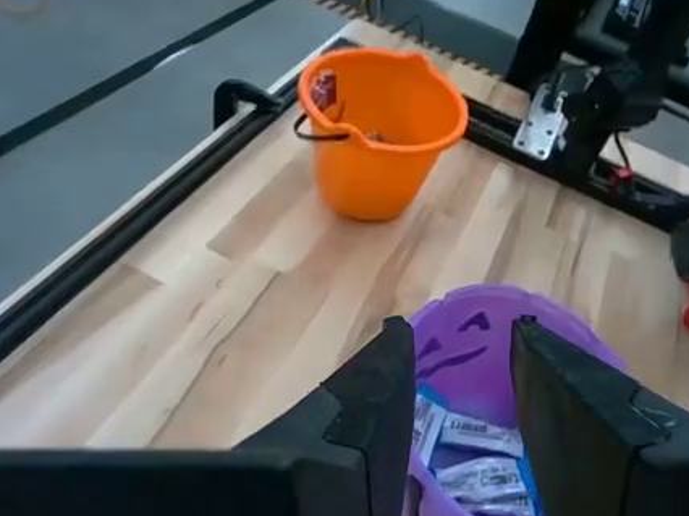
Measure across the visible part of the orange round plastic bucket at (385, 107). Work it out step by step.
Physical size ≈ 18.3 cm
Edges: (380, 49), (380, 219)
Size in pixels = 219 - 49 = 170 px
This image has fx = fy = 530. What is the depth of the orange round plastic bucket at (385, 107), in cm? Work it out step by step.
Depth = focal length * physical size / size in pixels = 530 * 18.3 / 170 = 57.1 cm
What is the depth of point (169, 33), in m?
2.18
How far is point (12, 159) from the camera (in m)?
1.58
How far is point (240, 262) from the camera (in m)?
0.51
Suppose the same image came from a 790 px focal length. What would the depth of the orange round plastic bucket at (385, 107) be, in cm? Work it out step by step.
Depth = focal length * physical size / size in pixels = 790 * 18.3 / 170 = 85.0 cm
